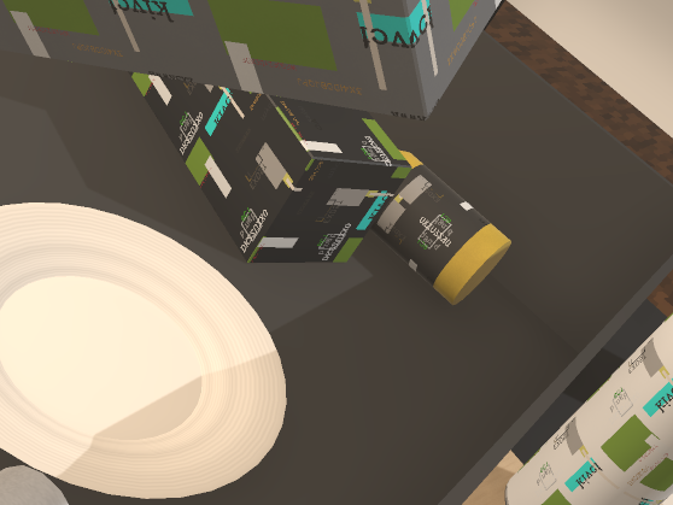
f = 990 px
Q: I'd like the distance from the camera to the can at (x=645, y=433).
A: 40.5 centimetres
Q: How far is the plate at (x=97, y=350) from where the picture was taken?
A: 39.9 centimetres
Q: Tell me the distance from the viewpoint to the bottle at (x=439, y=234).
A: 55.2 centimetres
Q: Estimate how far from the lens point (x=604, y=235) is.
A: 58.5 centimetres
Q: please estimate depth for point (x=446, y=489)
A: 45.1 centimetres
